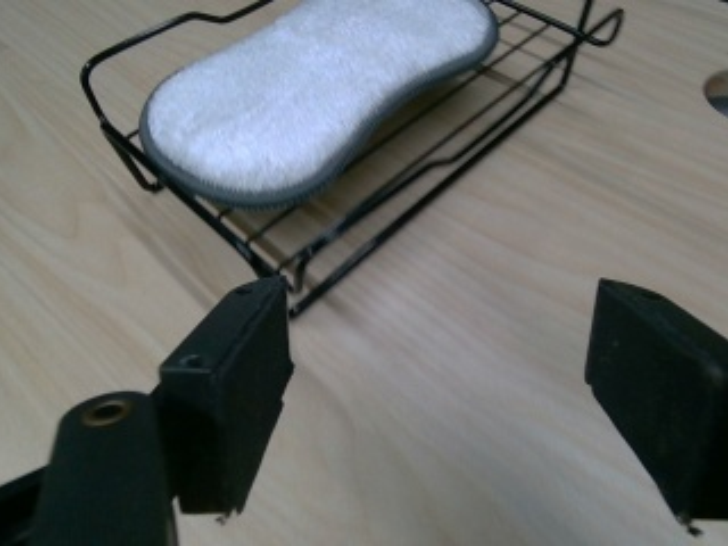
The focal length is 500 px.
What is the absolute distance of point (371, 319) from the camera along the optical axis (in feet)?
0.64

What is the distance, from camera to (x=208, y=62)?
205 millimetres

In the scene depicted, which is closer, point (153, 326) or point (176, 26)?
point (153, 326)

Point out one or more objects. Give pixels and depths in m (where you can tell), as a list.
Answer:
- rack (331, 244)
- sponge (319, 87): 0.193 m

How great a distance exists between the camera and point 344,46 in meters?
0.20

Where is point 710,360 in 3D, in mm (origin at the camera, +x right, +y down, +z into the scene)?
(48, 12, 66)

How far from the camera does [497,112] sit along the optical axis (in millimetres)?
254

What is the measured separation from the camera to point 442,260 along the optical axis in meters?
0.21

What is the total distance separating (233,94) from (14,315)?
131 millimetres

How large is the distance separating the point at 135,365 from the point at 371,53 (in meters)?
0.16

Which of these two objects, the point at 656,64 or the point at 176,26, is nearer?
the point at 656,64

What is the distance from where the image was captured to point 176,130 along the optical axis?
0.19m

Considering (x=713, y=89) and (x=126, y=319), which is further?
(x=713, y=89)

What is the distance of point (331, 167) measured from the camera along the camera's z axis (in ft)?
0.58

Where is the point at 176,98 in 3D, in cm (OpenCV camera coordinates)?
(-7.2, -6.7, 19.4)

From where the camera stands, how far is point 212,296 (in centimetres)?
20.8

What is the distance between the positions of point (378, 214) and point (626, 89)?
0.510 ft

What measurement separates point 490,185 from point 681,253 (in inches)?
3.36
